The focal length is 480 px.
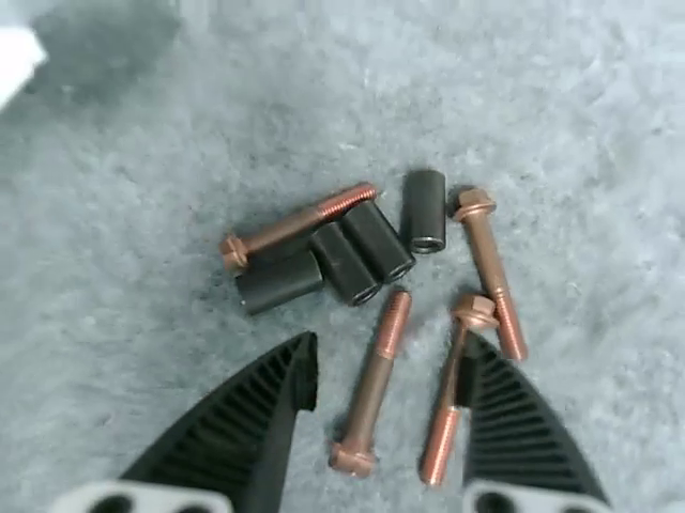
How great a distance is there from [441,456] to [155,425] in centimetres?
11.0

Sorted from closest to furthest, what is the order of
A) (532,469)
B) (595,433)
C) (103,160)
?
(532,469) < (595,433) < (103,160)

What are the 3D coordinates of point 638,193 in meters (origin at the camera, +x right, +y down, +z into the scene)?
(0.131, -0.029, 0.224)

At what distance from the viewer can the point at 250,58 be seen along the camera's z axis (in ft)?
0.812

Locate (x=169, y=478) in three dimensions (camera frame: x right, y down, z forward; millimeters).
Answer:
(-30, 36, 78)

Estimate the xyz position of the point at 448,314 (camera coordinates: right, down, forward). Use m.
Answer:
(0.040, 0.024, 0.204)

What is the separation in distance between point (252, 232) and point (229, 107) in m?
0.068

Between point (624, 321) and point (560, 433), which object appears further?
point (624, 321)

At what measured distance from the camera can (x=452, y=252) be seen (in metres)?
0.213

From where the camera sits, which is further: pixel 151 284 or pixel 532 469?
pixel 151 284

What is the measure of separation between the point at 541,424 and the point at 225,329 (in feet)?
0.458

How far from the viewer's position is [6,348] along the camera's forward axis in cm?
19.6

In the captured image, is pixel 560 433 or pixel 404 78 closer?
pixel 560 433

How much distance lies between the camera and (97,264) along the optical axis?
0.684 ft

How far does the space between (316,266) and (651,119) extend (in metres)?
0.182

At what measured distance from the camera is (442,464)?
0.180 m

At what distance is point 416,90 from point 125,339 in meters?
0.177

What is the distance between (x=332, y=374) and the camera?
195 mm

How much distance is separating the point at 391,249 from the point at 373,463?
0.083 meters

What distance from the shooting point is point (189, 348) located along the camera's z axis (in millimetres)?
198

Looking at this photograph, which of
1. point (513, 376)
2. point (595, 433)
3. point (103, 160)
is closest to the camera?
point (513, 376)

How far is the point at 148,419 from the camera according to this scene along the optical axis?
0.189m

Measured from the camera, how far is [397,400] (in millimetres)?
192
